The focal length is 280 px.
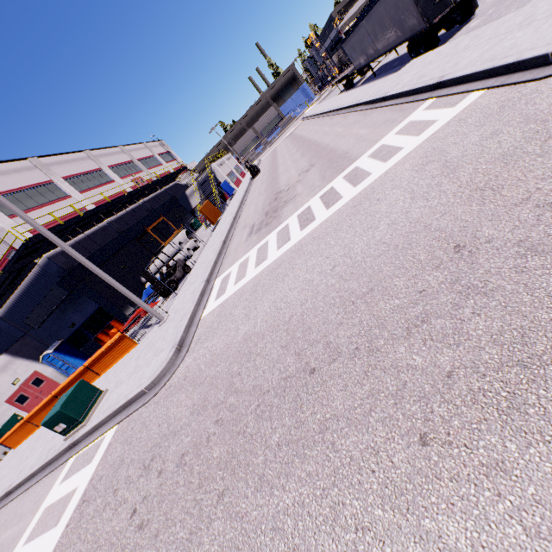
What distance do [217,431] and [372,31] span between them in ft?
82.9

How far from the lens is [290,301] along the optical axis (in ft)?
20.6

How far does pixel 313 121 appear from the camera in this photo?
3434 centimetres

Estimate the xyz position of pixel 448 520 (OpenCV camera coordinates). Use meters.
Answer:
(1.32, 1.87, 2.11)

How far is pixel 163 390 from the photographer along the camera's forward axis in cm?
786

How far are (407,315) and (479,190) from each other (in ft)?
8.32

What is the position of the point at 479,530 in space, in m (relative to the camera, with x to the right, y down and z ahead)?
(1.45, 1.82, 1.97)

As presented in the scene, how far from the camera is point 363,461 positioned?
2836 millimetres

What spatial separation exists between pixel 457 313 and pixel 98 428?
11.1 m

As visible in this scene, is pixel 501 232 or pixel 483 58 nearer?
pixel 501 232

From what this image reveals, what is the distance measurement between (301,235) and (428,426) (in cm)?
678

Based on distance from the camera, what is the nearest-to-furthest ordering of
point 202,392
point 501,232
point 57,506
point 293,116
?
point 501,232 < point 202,392 < point 57,506 < point 293,116

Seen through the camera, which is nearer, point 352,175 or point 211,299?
point 352,175

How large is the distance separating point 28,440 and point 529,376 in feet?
76.0

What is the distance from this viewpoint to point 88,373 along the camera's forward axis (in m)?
14.3

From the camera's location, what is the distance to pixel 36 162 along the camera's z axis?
24.5 meters

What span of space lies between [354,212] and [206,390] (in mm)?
5613

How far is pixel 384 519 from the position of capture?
94.0 inches

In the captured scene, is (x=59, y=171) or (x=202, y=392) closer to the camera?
(x=202, y=392)

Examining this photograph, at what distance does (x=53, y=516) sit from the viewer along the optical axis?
23.5 ft

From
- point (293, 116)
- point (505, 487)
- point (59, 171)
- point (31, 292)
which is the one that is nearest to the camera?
point (505, 487)

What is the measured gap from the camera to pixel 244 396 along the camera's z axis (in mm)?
5004

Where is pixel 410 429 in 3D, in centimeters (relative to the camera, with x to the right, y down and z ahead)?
(133, 153, 273)
